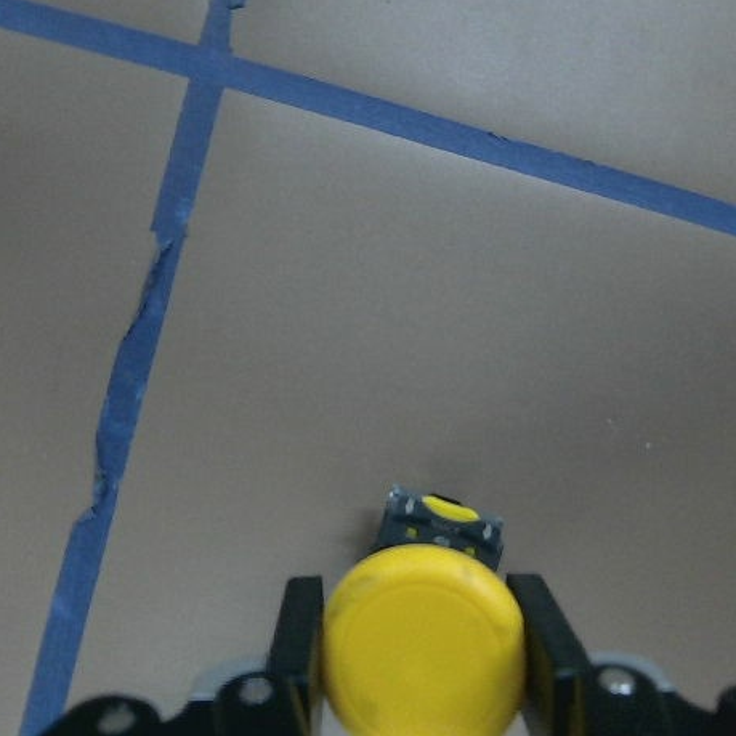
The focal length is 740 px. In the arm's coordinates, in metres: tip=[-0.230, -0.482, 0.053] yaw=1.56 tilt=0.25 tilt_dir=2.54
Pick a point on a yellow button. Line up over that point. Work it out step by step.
Yellow button: at (424, 634)
Going straight down, the gripper lands at: (414, 626)
Gap right in the image ≈ -0.005 m
Gap up in the image ≈ 0.007 m
Image right, in the arm's axes = (cos(yaw), sin(yaw)) = (cos(1.56), sin(1.56)) = (0.011, 1.000)
Image up, in the arm's axes = (-sin(yaw), cos(yaw)) = (-1.000, 0.011)
Move = gap right × image right + gap up × image up = -0.005 × (0.011, 1.000) + 0.007 × (-1.000, 0.011) = (-0.007, -0.005) m
Goal = tip + move = (-0.230, -0.482) + (-0.007, -0.005) = (-0.237, -0.487) m
Distance to move = √((-0.007)² + (-0.005)²) = 0.009 m
Lined up before the move (within 0.02 m)? 0.009 < 0.02, so yes
